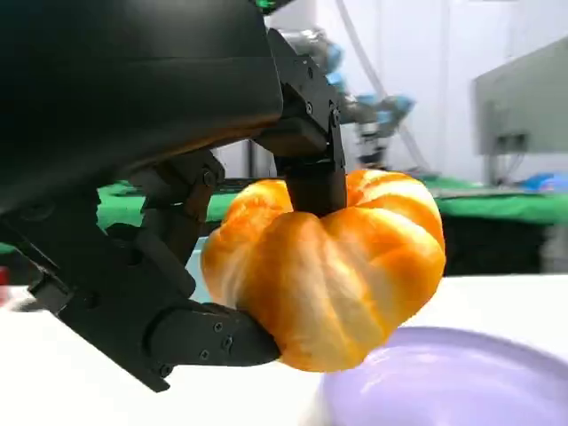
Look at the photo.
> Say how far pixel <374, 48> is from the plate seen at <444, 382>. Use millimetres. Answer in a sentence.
Pixel <374, 48> and the plate seen at <444, 382> are 1690 mm apart.
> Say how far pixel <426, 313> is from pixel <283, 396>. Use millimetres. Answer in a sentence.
Pixel <426, 313> and pixel <283, 396> are 236 mm apart.
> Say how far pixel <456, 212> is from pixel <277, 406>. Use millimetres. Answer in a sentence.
Pixel <456, 212> and pixel <277, 406> are 744 mm apart.
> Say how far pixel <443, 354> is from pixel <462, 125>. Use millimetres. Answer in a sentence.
Pixel <443, 354> and pixel <462, 125> are 1659 mm apart.
